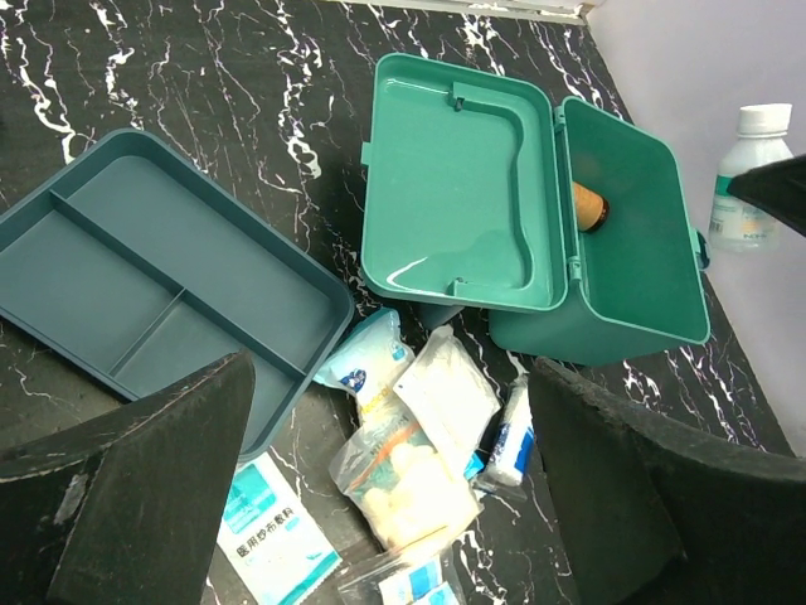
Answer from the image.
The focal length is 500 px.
**remaining TCP advance to the white bottle?
[A] 0.41 m
[B] 0.20 m**
B

**am i left of the white bottle
[A] Yes
[B] No**
A

